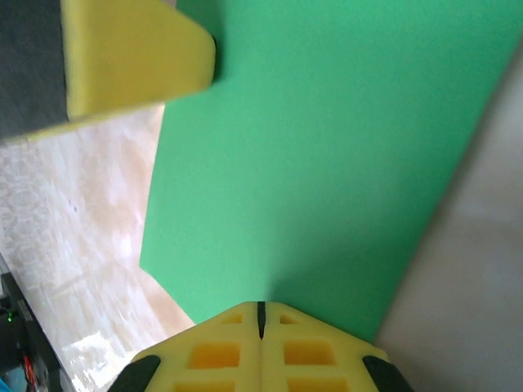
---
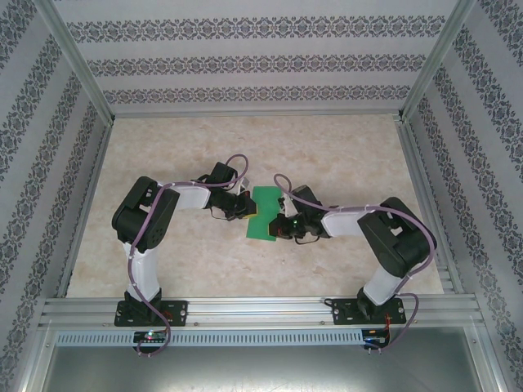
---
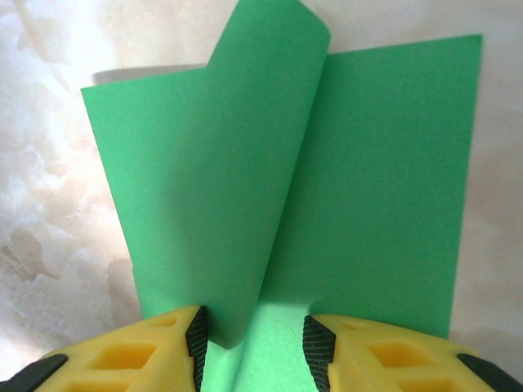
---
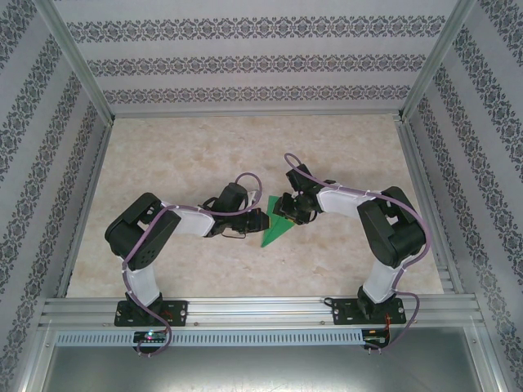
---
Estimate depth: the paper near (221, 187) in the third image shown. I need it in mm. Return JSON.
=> {"answer_mm": 82}
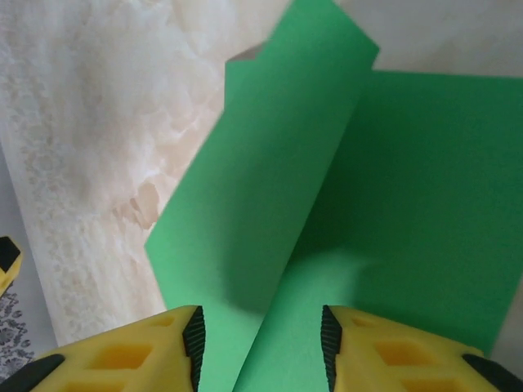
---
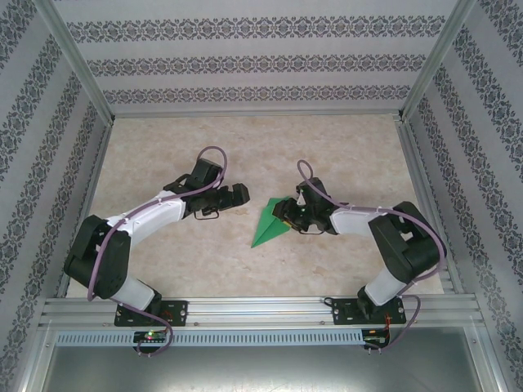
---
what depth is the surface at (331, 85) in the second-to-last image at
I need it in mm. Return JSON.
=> {"answer_mm": 84}
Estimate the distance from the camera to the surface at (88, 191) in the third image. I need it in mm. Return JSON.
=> {"answer_mm": 114}
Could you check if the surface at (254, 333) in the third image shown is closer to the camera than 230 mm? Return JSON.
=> {"answer": true}
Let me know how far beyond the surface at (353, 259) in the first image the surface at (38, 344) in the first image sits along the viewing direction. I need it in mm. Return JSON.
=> {"answer_mm": 256}
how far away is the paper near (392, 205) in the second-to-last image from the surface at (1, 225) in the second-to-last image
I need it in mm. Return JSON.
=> {"answer_mm": 708}
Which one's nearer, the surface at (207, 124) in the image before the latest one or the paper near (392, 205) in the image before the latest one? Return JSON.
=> {"answer": "paper near (392, 205) in the image before the latest one"}
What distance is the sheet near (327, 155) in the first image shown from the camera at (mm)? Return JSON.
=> {"answer_mm": 75}
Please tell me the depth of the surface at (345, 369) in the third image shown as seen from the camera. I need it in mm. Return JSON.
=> {"answer_mm": 69}
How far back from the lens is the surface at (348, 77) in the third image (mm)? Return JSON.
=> {"answer_mm": 63}
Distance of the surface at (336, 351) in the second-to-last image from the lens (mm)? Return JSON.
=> {"answer_mm": 76}
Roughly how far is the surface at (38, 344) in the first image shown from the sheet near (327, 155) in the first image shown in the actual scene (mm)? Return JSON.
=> {"answer_mm": 388}
